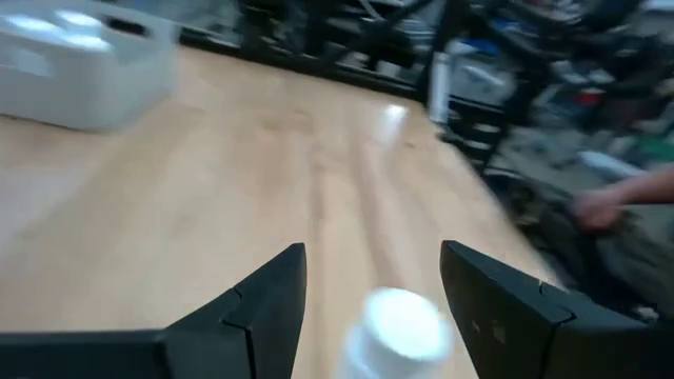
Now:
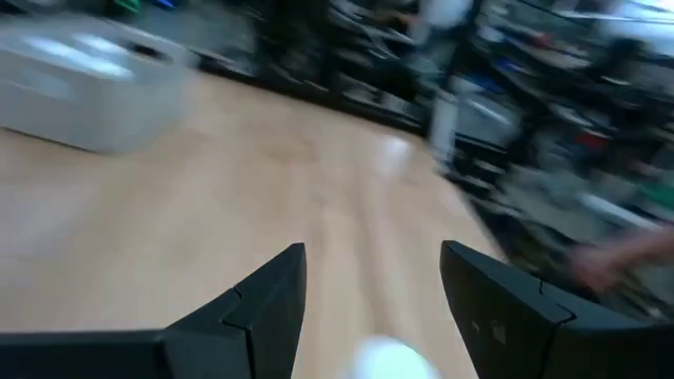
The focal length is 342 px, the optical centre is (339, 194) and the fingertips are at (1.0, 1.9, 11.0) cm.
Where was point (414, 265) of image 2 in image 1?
[417, 226]
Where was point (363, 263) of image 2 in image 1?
[366, 226]
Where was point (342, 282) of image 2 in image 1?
[345, 244]
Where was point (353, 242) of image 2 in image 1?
[354, 206]
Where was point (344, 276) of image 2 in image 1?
[347, 238]
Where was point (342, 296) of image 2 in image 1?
[346, 256]
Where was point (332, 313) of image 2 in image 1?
[337, 271]
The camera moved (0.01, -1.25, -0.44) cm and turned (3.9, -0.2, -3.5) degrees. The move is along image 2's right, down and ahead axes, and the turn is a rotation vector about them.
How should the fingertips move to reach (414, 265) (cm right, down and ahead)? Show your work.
Match in image 1: (417, 226)
Lens distortion: small
Without the rotation = (417, 226) rotated by (-3.9, 0.2, 3.5) degrees = (416, 254)
Parallax in y = 254 - 265 = -11 px
Pixels from centre = 254 - 194 = 60 px
Depth = (focal length × move down - pixels from centre × move ahead) / parallax = (342 × (-1.25) - 60 × (-0.44)) / (-11) = (-427.5 - (-26.4)) / (-11) = -401.1 / (-11) = 36.5 cm
Right of the camera = (x - centre x) × depth / focal length = (414 - 339) × 36.5 / 342 = 8.0 cm
Down from the camera = (y - centre y) × depth / focal length = (265 - 194) × 36.5 / 342 = 7.6 cm
From the fingertips = (right, down, depth) - fingertips = (8.0, 7.6, 36.5) - (1.0, 1.9, 11.0) = (7.0, 5.7, 25.5) cm
Between the fingers? no
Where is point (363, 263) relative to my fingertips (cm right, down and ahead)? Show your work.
Match in image 1: (366, 226)
Lens distortion: small
Without the rotation = (366, 226) rotated by (-3.9, 0.2, 3.5) degrees = (365, 251)
Parallax in y = 251 - 263 = -12 px
Pixels from centre = 251 - 194 = 57 px
Depth = (focal length × move down - pixels from centre × move ahead) / parallax = (342 × (-1.25) - 57 × (-0.44)) / (-12) = (-427.5 - (-25.08)) / (-12) = -402.42 / (-12) = 33.5 cm
Right of the camera = (x - centre x) × depth / focal length = (363 - 339) × 33.5 / 342 = 2.4 cm
Down from the camera = (y - centre y) × depth / focal length = (263 - 194) × 33.5 / 342 = 6.8 cm
From the fingertips = (right, down, depth) - fingertips = (2.4, 6.8, 33.5) - (1.0, 1.9, 11.0) = (1.4, 4.9, 22.5) cm
Between the fingers? no
